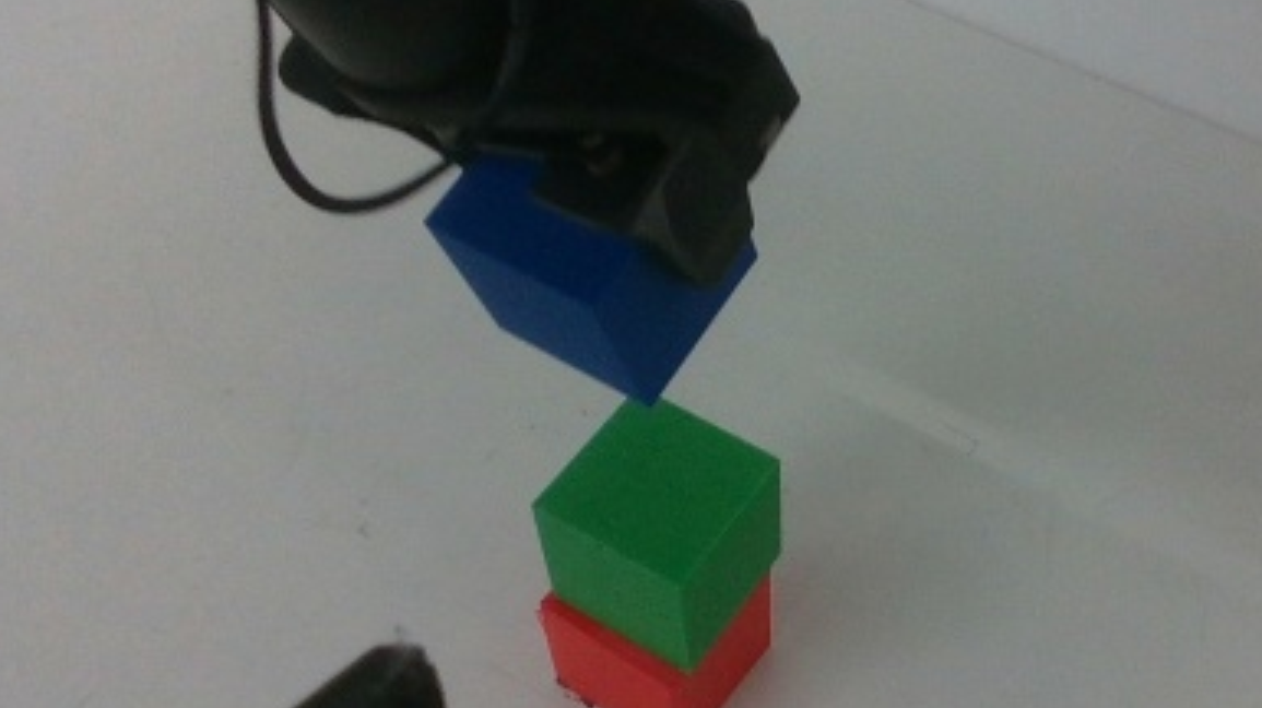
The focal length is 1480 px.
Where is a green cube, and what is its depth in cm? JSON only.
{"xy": [660, 509], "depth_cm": 40.2}
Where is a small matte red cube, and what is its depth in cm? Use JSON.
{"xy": [667, 699], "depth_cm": 43.7}
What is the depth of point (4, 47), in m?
0.67
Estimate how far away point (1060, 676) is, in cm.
48.8
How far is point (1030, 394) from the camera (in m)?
0.57
